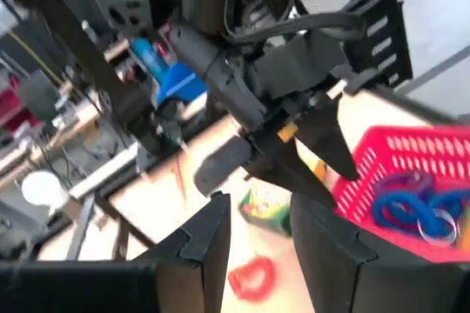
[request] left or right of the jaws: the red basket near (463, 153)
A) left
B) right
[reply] B)
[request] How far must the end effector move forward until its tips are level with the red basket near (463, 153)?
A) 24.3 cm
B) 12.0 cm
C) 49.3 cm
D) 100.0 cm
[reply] B)
